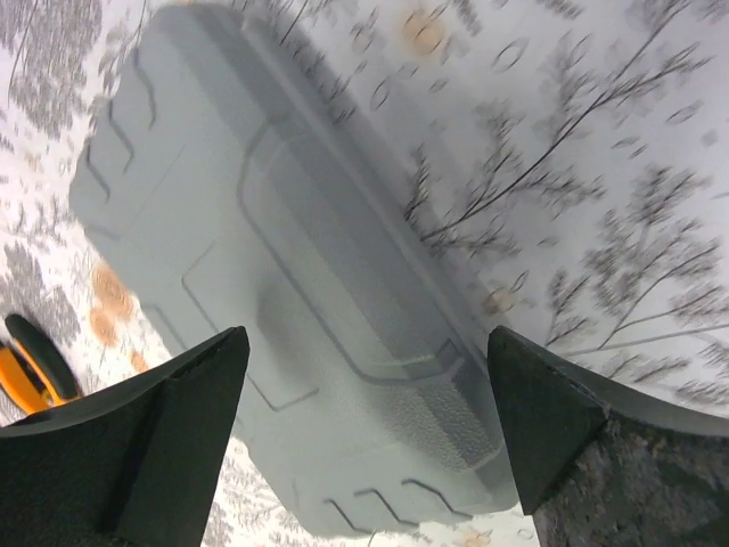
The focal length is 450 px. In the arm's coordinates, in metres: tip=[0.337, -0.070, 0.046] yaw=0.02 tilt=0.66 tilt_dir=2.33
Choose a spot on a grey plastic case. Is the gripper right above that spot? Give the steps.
Grey plastic case: pixel (236, 211)
Going straight down, the gripper lands at: (366, 334)
Gap right in the picture ≈ -0.045 m
Gap up in the picture ≈ 0.038 m
Picture right, in the arm's axes = (cos(yaw), sin(yaw)) = (cos(0.02), sin(0.02)) = (1.000, 0.020)
Picture up, in the arm's axes = (-sin(yaw), cos(yaw)) = (-0.020, 1.000)
Move = gap right × picture right + gap up × picture up = -0.045 × (1.000, 0.020) + 0.038 × (-0.020, 1.000) = (-0.046, 0.037) m
New position = tip + move = (0.337, -0.070) + (-0.046, 0.037) = (0.291, -0.033) m
Length of the move = √((-0.046)² + 0.037²) = 0.059 m
Lined up (within 0.02 m)? 0.059 ≥ 0.02, so no
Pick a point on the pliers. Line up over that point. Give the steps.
Pliers: pixel (37, 376)
Going straight down, the gripper lands at: (366, 334)
Gap right in the picture ≈ -0.349 m
Gap up in the picture ≈ -0.152 m
Picture right, in the arm's axes = (cos(yaw), sin(yaw)) = (cos(0.02), sin(0.02)) = (1.000, 0.020)
Picture up, in the arm's axes = (-sin(yaw), cos(yaw)) = (-0.020, 1.000)
Move = gap right × picture right + gap up × picture up = -0.349 × (1.000, 0.020) + (-0.152) × (-0.020, 1.000) = (-0.346, -0.159) m
New position = tip + move = (0.337, -0.070) + (-0.346, -0.159) = (-0.009, -0.229) m
Length of the move = √((-0.346)² + (-0.159)²) = 0.381 m
Lined up before moving (within 0.02 m)? 0.381 ≥ 0.02, so no
